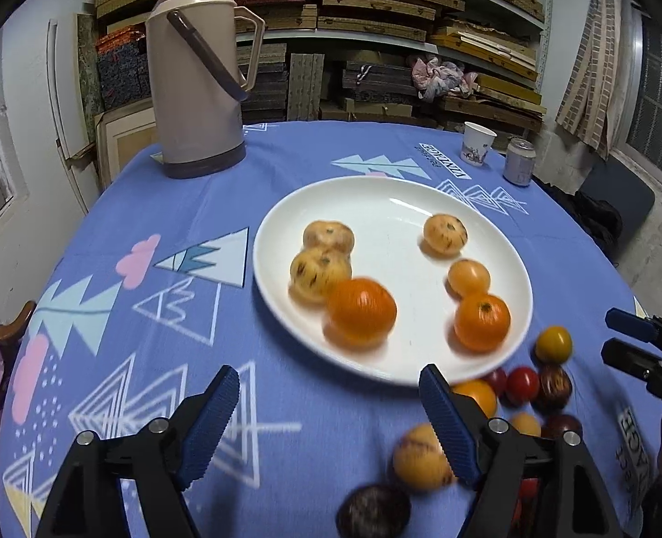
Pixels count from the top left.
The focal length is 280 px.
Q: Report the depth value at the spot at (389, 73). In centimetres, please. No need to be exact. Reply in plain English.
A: The z-distance from the camera to the spot at (389, 73) is 115 centimetres.
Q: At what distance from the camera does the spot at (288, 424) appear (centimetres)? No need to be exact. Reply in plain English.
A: Measured from the camera, the spot at (288, 424) is 16 centimetres away.
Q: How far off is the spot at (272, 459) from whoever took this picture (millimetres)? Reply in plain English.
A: Along the camera's viewing axis, the spot at (272, 459) is 141 millimetres out.
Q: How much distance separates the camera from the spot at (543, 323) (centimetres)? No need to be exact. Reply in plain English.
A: Seen from the camera, the spot at (543, 323) lies at a depth of 23 centimetres.
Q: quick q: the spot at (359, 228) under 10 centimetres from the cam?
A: No.
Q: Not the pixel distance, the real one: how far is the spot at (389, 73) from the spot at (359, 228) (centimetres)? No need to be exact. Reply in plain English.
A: Measured point to point, the spot at (389, 73) and the spot at (359, 228) are 130 centimetres apart.
